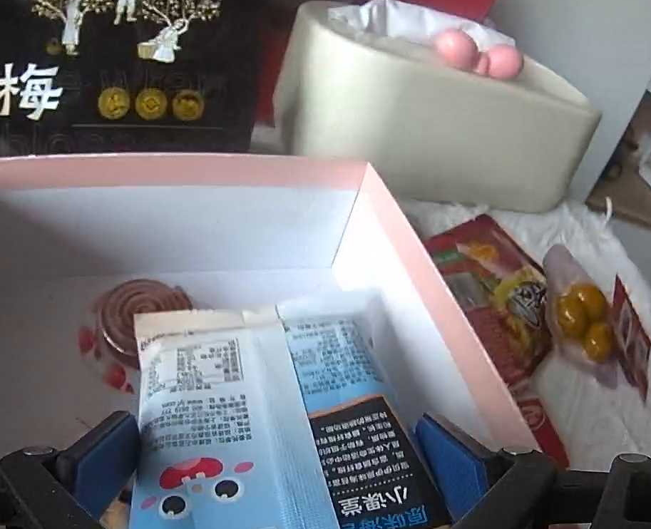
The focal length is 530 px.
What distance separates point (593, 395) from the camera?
0.890ft

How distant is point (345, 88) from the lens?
11.85 inches

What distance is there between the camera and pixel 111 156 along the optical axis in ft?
0.648

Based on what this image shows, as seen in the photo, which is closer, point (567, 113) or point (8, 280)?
point (8, 280)

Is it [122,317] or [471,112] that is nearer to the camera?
[122,317]

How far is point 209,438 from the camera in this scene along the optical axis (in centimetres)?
13.1

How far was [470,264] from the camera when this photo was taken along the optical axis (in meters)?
0.298

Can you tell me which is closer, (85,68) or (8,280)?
(8,280)

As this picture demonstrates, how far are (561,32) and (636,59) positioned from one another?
0.200m

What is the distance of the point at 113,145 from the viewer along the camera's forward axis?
0.265 meters

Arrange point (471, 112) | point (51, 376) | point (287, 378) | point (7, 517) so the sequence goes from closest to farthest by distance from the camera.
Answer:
1. point (7, 517)
2. point (287, 378)
3. point (51, 376)
4. point (471, 112)

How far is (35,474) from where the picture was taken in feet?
0.259

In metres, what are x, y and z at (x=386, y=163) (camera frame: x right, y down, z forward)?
(0.039, -0.064, 0.335)

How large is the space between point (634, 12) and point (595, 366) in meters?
0.912

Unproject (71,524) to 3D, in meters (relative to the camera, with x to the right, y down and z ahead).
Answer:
(-0.037, 0.039, 0.066)

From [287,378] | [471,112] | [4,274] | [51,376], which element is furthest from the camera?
[471,112]

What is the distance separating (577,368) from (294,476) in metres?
0.223

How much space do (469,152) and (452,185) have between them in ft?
0.089

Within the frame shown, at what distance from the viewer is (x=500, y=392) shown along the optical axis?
0.161 meters

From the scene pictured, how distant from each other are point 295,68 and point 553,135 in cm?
18.5

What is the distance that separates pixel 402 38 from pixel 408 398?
235mm

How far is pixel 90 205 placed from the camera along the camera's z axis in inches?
8.16

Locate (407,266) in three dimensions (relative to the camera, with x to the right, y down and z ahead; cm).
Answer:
(3.3, 0.1, 21.4)
